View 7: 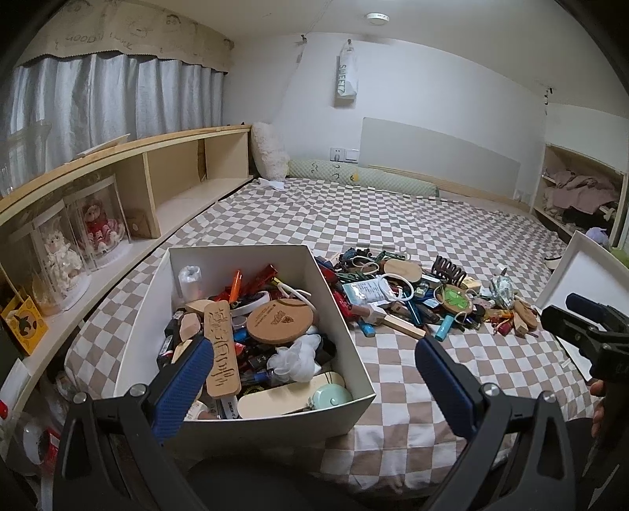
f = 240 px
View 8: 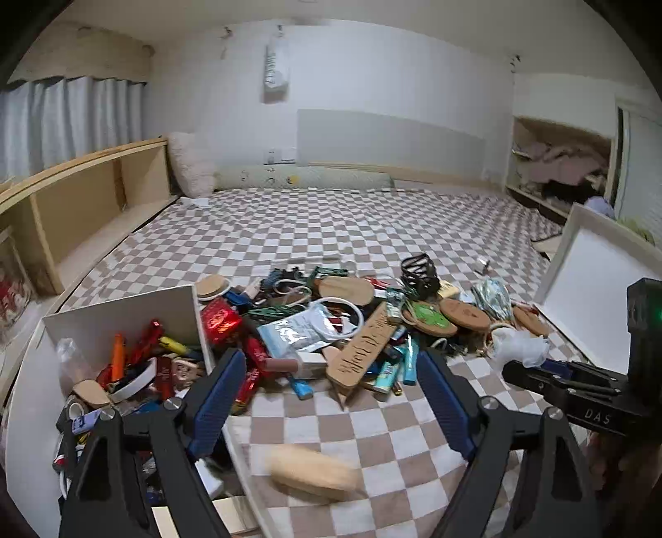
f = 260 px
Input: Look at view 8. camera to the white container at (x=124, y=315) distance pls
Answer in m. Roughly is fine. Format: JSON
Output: {"value_m": 0.26}
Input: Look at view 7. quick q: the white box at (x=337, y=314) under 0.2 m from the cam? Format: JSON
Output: {"value": false}
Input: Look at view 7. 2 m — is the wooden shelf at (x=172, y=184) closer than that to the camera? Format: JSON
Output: {"value": true}
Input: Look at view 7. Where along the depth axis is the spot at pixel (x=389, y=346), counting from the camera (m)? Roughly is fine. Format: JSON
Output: {"value_m": 0.40}
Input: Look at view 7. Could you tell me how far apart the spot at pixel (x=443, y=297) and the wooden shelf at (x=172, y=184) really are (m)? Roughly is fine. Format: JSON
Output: {"value_m": 1.09}
